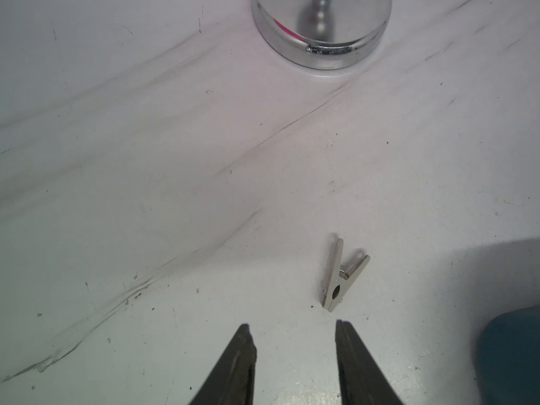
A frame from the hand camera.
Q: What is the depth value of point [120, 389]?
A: 178 millimeters.
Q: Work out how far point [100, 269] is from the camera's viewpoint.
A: 193 millimeters.
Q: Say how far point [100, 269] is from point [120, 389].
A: 85 millimeters.
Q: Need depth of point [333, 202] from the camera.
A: 205 millimeters.
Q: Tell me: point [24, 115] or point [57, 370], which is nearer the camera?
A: Point [57, 370].
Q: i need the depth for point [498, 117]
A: 223 millimeters.
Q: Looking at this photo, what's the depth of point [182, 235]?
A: 198 millimeters.
